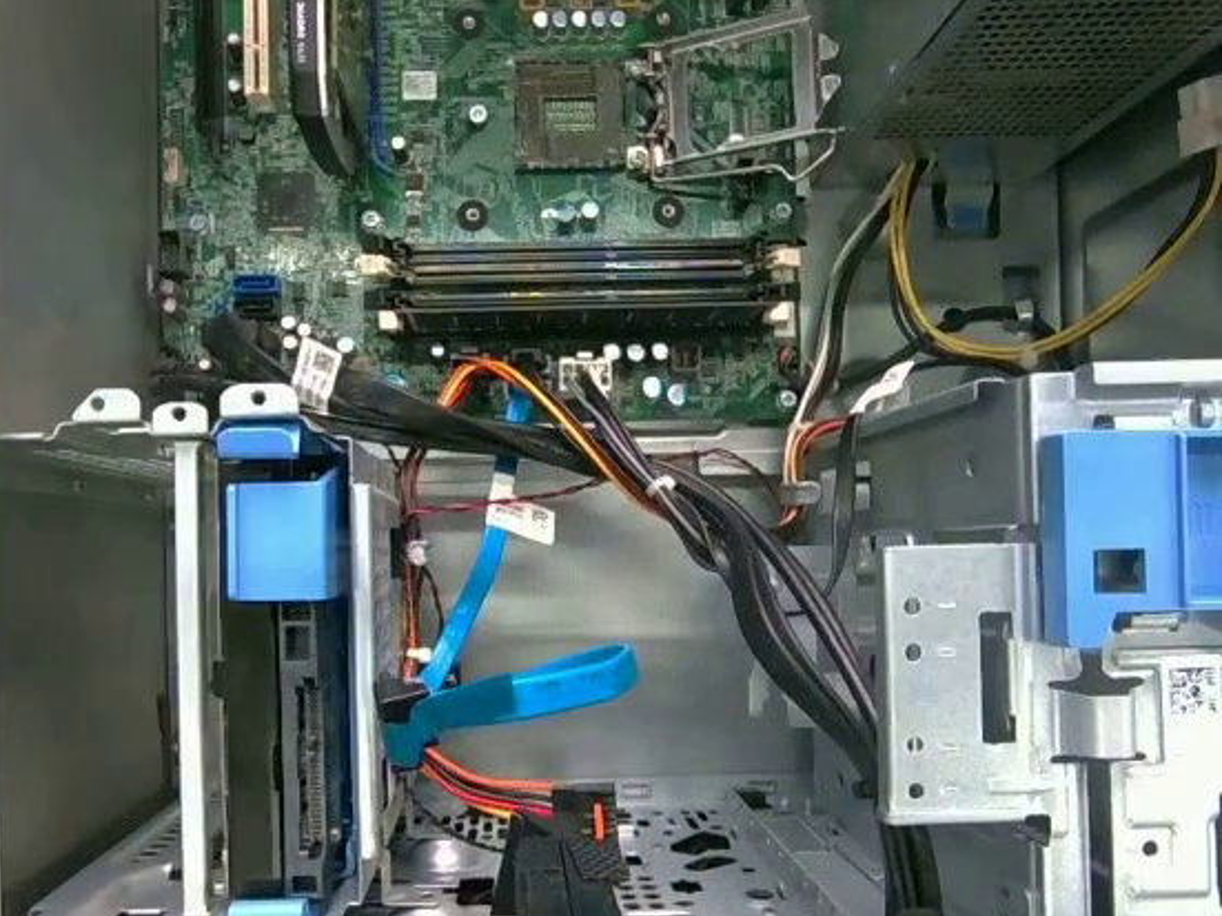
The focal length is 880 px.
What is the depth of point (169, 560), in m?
0.350
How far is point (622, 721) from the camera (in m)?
0.352
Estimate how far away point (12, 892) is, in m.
0.211
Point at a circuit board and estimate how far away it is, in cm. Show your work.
Pixel: (500, 98)
Edges: (165, 205), (797, 211)
Span in the image = √((797 - 165)² + (211 - 205)²) = 632 px
Physical span ≈ 24.1 cm
Depth = focal length · physical span / span in the image = 880 · 24.1 / 632 = 33.6 cm
